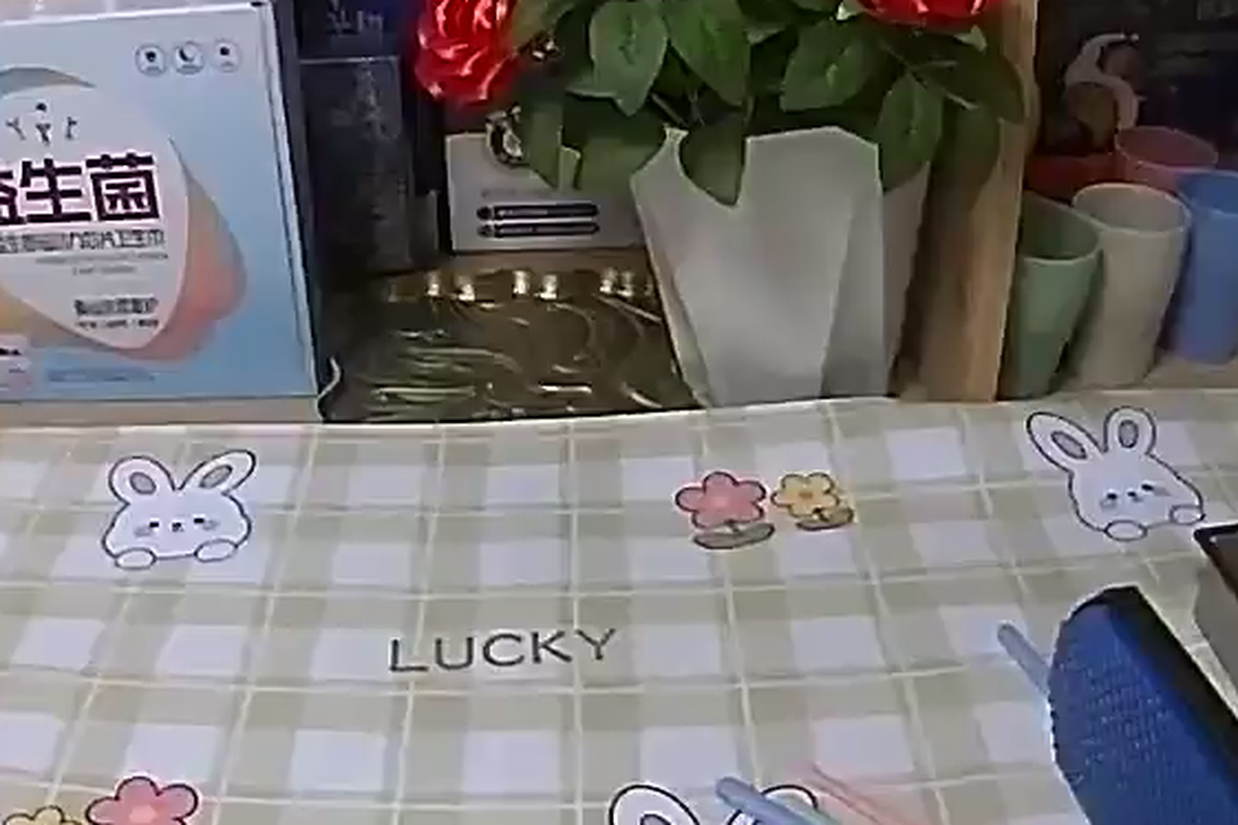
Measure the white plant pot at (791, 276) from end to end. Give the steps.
Actual span ≈ 13.3 cm
Edges: (656, 276), (913, 256)
Span in the image = √((913 − 656)² + (276 − 256)²) = 258 px
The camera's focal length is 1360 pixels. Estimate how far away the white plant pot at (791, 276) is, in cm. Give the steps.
Distance = focal length × actual span ÷ span in the image = 1360 × 13.3 ÷ 258 = 70.1 cm
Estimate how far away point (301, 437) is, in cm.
69.1
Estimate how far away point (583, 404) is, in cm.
75.4
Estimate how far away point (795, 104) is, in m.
0.563
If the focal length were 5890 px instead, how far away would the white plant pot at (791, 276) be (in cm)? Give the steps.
Distance = focal length × actual span ÷ span in the image = 5890 × 13.3 ÷ 258 = 303.6 cm
